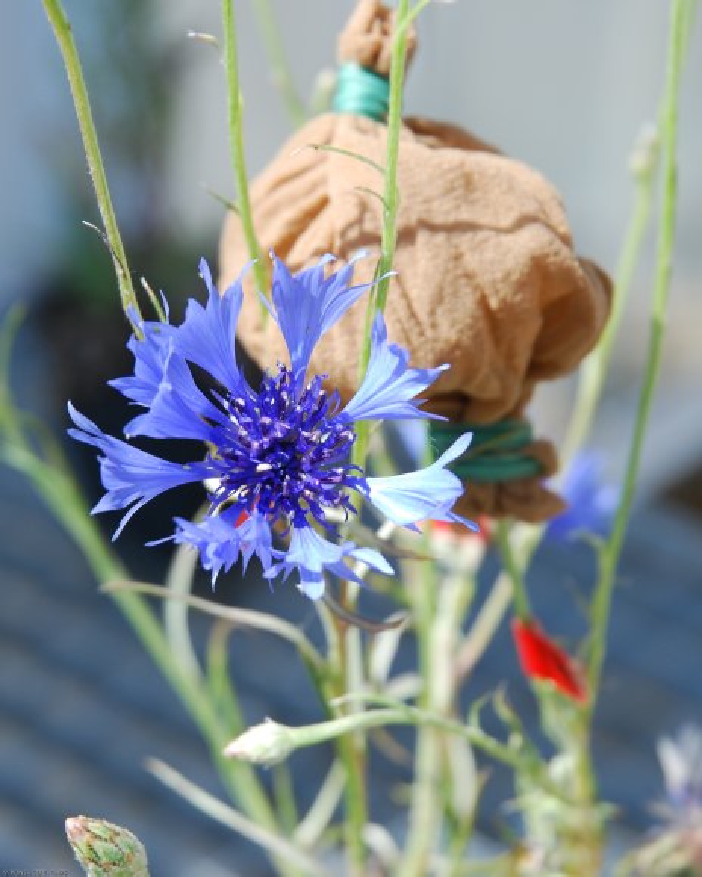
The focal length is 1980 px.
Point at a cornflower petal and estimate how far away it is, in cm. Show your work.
Location: (132, 471)
Edges: (68, 434), (203, 480)
Apparent size = sqrt((203 - 68)^2 + (480 - 434)^2) = 143 px
Physical size: about 1.5 cm
Distance from the camera = focal length * physical size / apparent size = 1980 * 1.5 / 143 = 20.8 cm
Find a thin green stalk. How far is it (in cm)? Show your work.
Location: (616, 315)
Edges: (565, 466), (655, 145)
Apparent size = sqrt((655 - 565)^2 + (466 - 145)^2) = 333 px
Physical size: about 5.0 cm
Distance from the camera = focal length * physical size / apparent size = 1980 * 5.0 / 333 = 29.7 cm
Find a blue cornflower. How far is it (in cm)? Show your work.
Location: (270, 433)
Edges: (112, 381), (472, 523)
Apparent size = sqrt((472 - 112)^2 + (523 - 381)^2) = 387 px
Physical size: about 4.2 cm
Distance from the camera = focal length * physical size / apparent size = 1980 * 4.2 / 387 = 21.5 cm
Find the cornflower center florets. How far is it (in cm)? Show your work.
Location: (286, 451)
Edges: (262, 378), (319, 522)
Apparent size = sqrt((319 - 262)^2 + (522 - 378)^2) = 155 px
Physical size: about 1.7 cm
Distance from the camera = focal length * physical size / apparent size = 1980 * 1.7 / 155 = 21.7 cm
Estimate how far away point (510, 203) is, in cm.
23.8
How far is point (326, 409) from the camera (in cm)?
22.0
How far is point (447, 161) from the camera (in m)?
0.238
